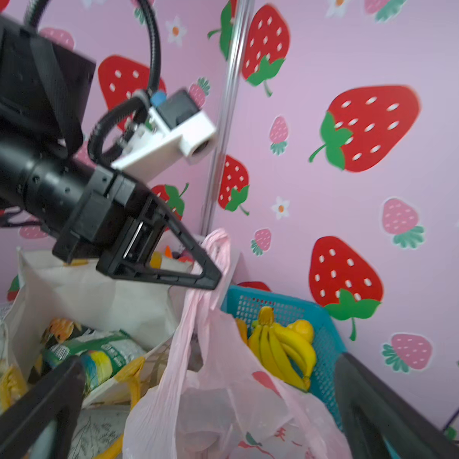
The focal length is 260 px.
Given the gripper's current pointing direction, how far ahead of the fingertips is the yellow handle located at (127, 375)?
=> 14.3 cm
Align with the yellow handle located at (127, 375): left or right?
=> Left
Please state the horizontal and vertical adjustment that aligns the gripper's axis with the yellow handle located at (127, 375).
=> 9.7 cm to the left and 21.0 cm down
